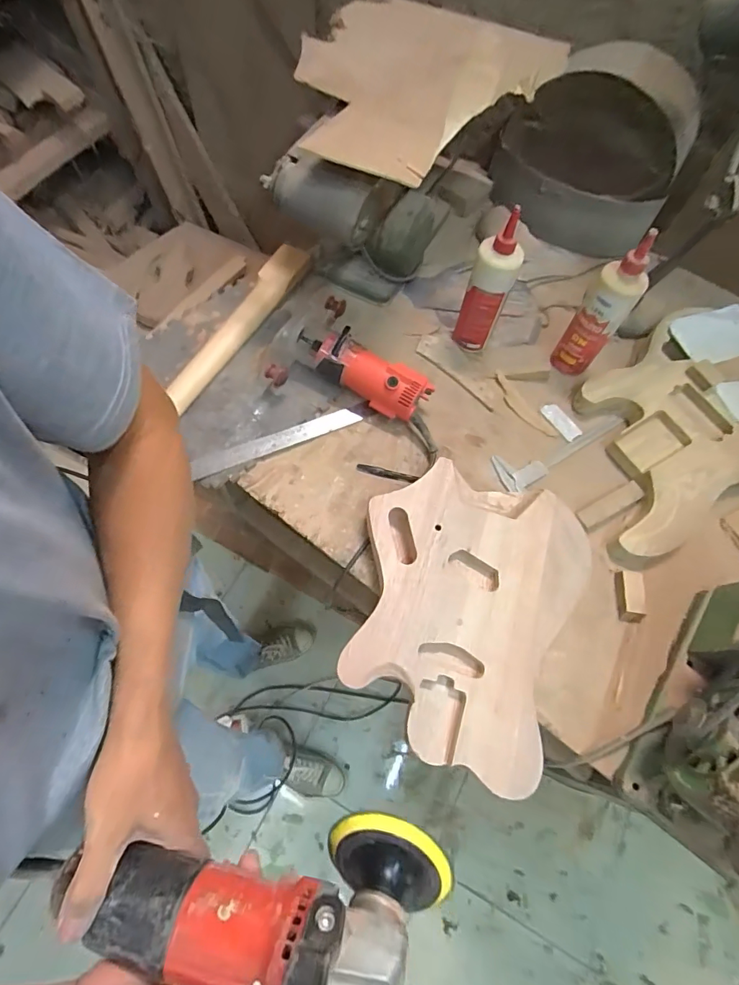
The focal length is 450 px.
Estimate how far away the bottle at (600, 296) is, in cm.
70.5
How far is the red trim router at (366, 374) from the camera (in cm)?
72.0
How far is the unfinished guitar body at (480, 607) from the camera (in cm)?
58.8
